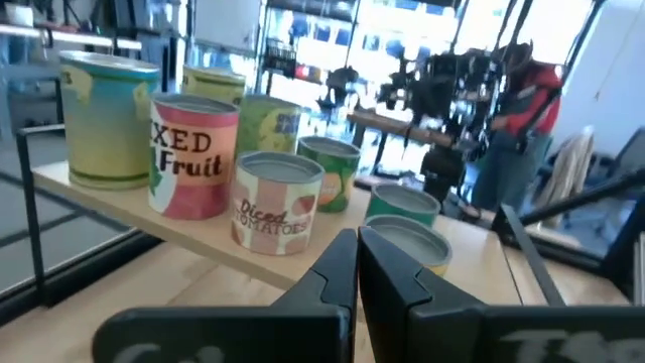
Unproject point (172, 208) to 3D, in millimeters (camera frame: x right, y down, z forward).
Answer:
(-116, 18, 247)

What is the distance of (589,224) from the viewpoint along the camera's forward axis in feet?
11.16

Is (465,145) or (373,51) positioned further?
(373,51)

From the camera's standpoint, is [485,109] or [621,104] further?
[621,104]

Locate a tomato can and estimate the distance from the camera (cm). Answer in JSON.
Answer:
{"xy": [274, 203], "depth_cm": 21.7}

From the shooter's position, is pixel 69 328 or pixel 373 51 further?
pixel 373 51

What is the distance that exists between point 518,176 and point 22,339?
7.315 feet

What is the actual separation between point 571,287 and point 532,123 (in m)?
1.55

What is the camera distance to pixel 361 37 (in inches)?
154.59

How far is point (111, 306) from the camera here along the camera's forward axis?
1.106ft

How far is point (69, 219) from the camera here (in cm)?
186.6

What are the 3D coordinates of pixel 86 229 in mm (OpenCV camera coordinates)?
(-1343, 250, 1812)

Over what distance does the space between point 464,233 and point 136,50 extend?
13.925ft

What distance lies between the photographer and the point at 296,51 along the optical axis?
13.223 ft

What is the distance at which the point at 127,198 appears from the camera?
0.26 m

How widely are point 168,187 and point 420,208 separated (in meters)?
0.21

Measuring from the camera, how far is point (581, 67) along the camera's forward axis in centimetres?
348.8

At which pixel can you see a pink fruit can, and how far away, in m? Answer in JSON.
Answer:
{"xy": [194, 155], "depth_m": 0.234}

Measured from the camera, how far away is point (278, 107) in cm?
31.5
